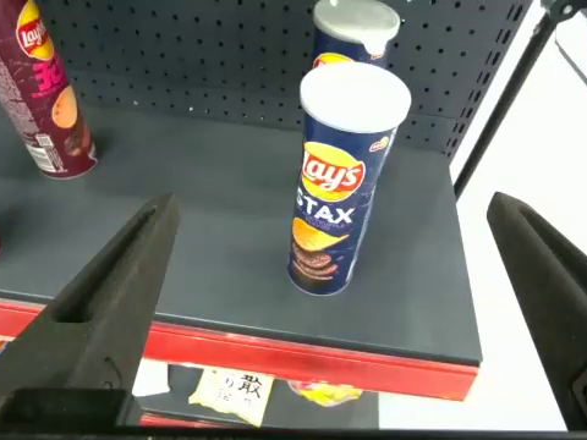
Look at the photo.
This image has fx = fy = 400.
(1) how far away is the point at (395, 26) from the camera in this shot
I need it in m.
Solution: 0.314
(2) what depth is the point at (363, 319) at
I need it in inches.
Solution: 14.6
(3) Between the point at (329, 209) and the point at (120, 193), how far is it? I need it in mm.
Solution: 282
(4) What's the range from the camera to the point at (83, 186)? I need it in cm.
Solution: 46.1
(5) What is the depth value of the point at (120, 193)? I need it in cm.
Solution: 45.7
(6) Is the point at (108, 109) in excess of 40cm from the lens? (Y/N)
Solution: Y.
